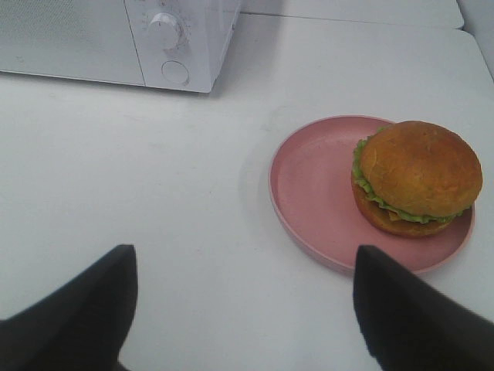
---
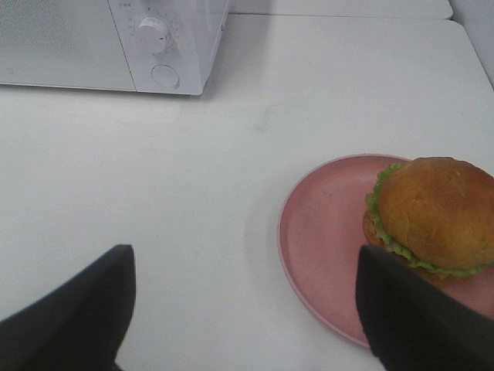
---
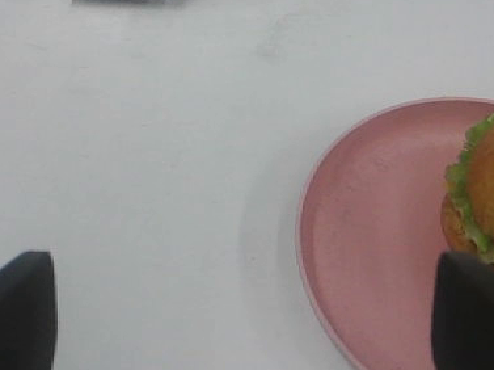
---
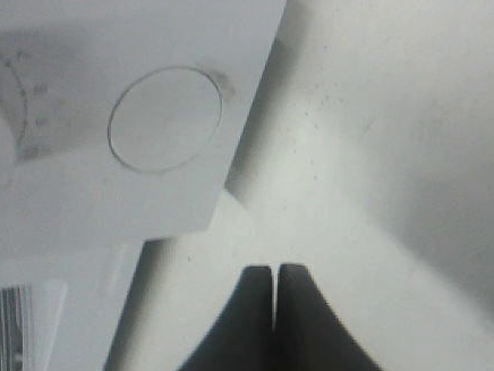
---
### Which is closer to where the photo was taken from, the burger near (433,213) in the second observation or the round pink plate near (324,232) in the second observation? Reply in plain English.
Of the round pink plate near (324,232) in the second observation and the burger near (433,213) in the second observation, the one nearer the lens is the burger.

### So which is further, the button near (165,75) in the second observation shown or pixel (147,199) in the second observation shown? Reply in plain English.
Between the button near (165,75) in the second observation shown and pixel (147,199) in the second observation shown, the more distant from the lens is the button near (165,75) in the second observation shown.

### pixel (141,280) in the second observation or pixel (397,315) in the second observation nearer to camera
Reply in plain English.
Comparing pixel (141,280) in the second observation and pixel (397,315) in the second observation, the smaller distance from the camera belongs to pixel (397,315) in the second observation.

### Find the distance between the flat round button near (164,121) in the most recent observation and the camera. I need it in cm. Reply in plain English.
The camera sees the flat round button near (164,121) in the most recent observation at a depth of 16.2 cm.

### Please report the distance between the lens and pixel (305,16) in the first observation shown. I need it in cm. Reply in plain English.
The camera depth at pixel (305,16) in the first observation shown is 68.2 cm.

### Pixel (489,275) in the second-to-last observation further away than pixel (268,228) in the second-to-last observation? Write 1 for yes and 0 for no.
0

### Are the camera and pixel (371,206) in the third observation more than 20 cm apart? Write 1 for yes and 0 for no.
1

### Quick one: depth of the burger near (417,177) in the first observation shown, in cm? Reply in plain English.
The estimated depth of the burger near (417,177) in the first observation shown from the camera is 33.5 cm.

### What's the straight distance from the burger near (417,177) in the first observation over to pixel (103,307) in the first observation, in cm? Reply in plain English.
From the burger near (417,177) in the first observation to pixel (103,307) in the first observation it is 30.5 cm.

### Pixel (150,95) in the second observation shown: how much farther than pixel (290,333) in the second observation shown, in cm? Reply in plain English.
The distance from the camera to pixel (150,95) in the second observation shown exceeds that to pixel (290,333) in the second observation shown by 21.3 cm.

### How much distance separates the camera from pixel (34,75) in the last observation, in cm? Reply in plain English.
The camera depth at pixel (34,75) in the last observation is 13.4 cm.

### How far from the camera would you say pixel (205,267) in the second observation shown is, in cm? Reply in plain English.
Pixel (205,267) in the second observation shown appears at a camera distance of 38.2 cm.

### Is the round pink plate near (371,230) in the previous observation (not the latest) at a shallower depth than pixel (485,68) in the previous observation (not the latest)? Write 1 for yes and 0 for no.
1

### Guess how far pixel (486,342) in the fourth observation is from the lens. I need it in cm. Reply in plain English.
From the lens, pixel (486,342) in the fourth observation is about 13.7 cm away.

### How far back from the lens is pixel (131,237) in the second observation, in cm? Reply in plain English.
The camera sees pixel (131,237) in the second observation at a depth of 40.7 cm.

